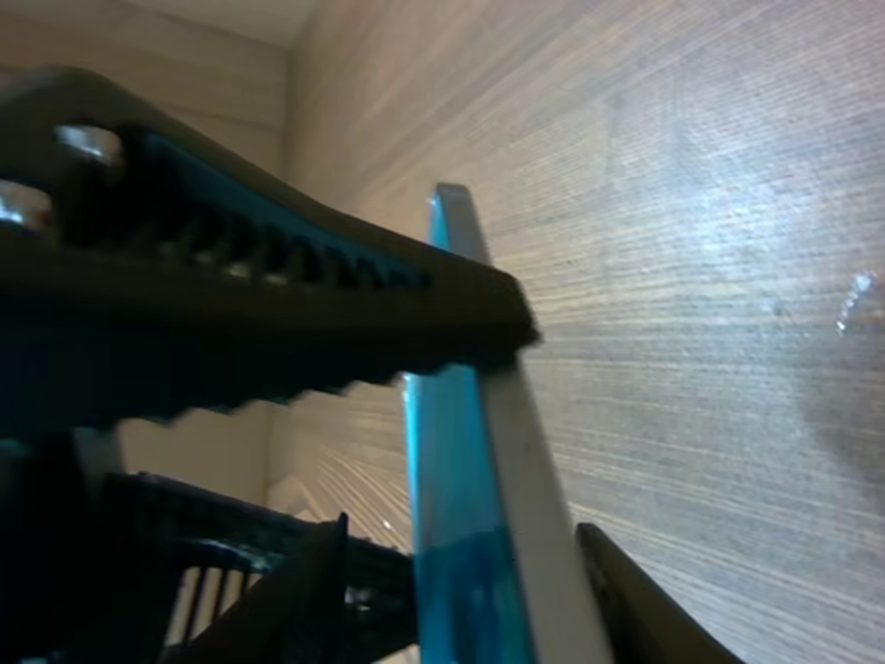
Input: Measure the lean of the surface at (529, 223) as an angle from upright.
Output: About 90 deg
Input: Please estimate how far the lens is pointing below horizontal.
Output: About 28 deg
